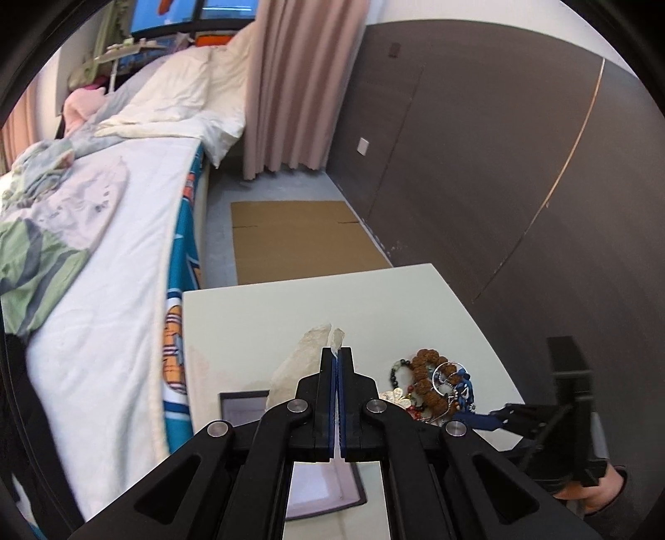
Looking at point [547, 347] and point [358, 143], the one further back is point [358, 143].
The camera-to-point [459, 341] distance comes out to 0.365 m.
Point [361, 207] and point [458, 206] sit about 0.687 m from each other.
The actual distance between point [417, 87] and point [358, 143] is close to 0.550 m.
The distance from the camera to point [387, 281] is 0.422 m.
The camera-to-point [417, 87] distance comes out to 0.812 m.
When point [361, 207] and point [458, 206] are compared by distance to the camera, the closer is point [458, 206].
